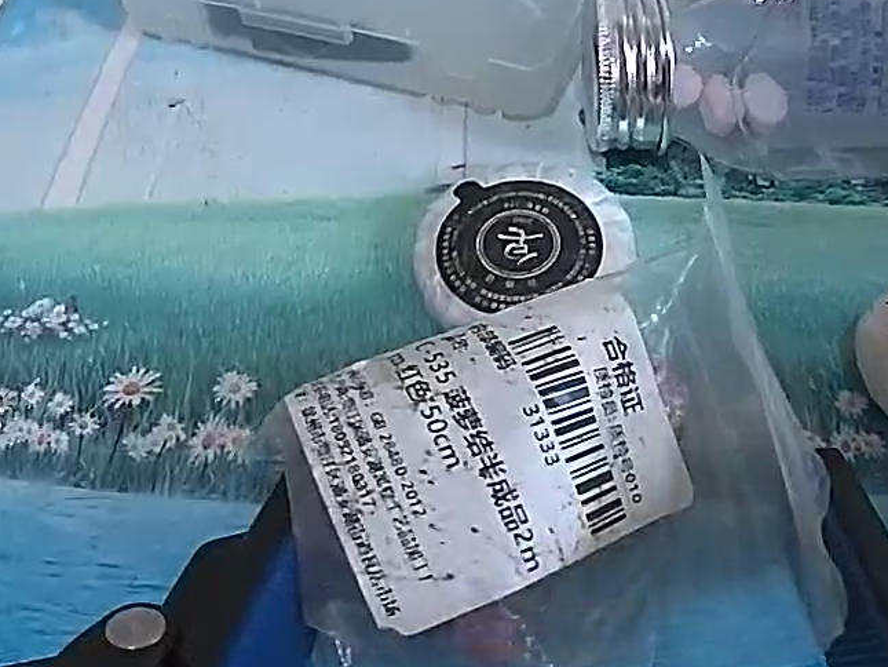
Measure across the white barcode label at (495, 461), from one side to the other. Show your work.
Physical size ≈ 3.4 cm
Edges: (443, 333), (544, 579)
Apparent size = sqrt((544 - 443)^2 + (579 - 333)^2) = 266 px
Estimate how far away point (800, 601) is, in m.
0.114
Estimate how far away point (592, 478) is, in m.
0.102
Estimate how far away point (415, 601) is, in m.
0.093
